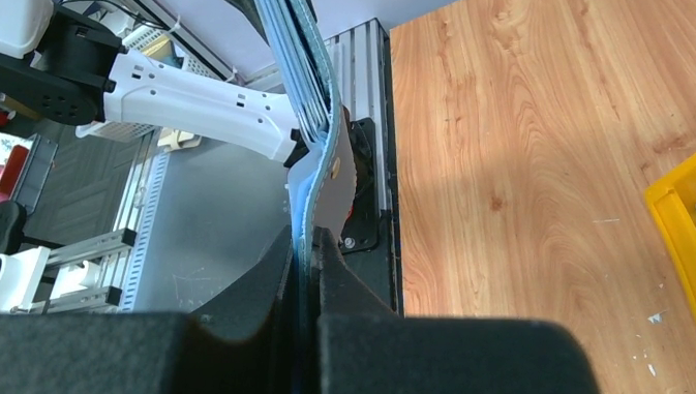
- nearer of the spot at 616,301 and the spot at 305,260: the spot at 305,260
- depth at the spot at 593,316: 40.7 cm
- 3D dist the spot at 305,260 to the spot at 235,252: 57.8 cm
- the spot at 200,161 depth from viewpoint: 81.3 cm
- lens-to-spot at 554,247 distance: 44.8 cm
